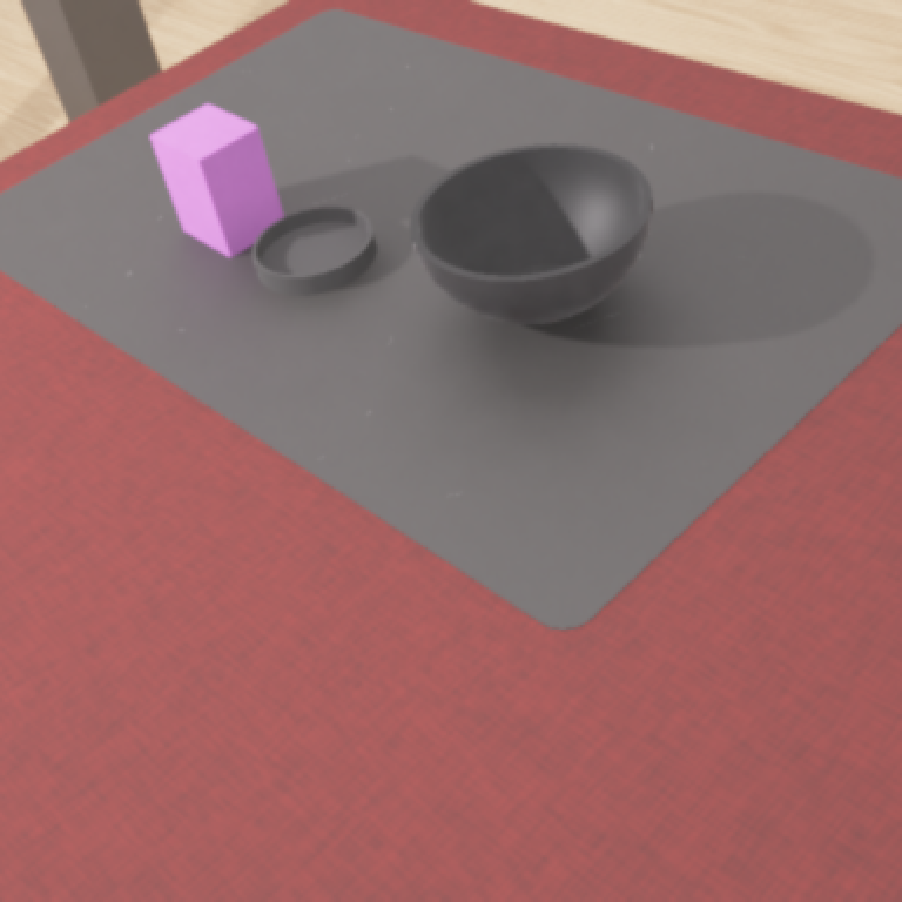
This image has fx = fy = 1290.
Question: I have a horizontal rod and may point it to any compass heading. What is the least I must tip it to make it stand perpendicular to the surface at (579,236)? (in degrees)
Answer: around 47 degrees

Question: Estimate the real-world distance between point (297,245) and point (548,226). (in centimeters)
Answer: around 17.3 cm

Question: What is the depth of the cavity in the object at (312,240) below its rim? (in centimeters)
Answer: around 1.1 cm

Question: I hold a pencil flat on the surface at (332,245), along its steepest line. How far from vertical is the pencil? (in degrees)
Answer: around 90 degrees

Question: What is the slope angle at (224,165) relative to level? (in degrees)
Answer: around 90 degrees

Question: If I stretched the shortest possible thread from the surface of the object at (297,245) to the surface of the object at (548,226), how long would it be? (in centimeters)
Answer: around 6.2 cm

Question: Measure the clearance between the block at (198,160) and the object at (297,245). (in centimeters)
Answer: around 1.3 cm

